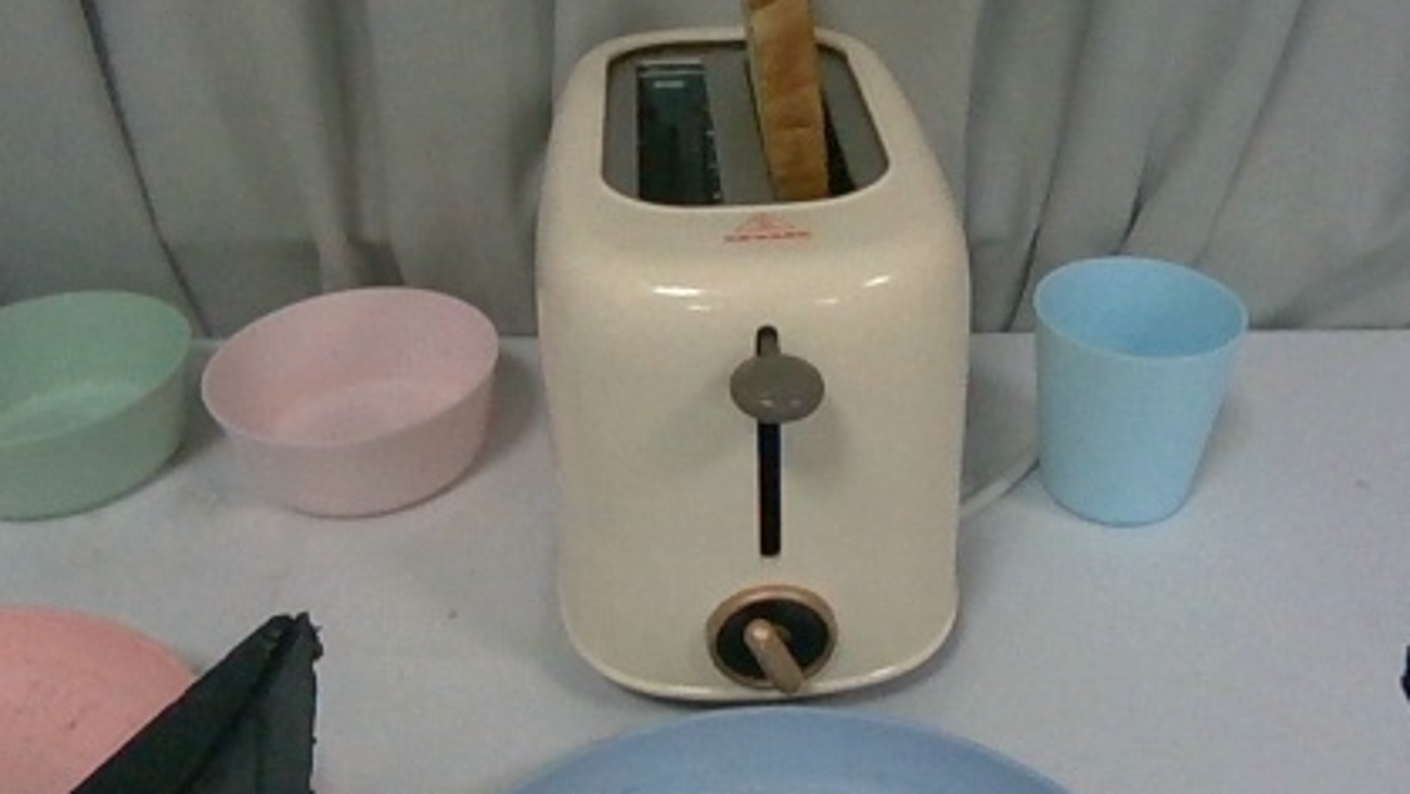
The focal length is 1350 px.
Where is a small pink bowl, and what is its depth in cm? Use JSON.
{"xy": [351, 398], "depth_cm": 57.1}
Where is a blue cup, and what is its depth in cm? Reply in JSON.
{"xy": [1139, 425], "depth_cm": 46.5}
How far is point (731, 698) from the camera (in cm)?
40.9
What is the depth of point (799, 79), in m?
0.399
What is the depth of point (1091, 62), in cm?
51.5
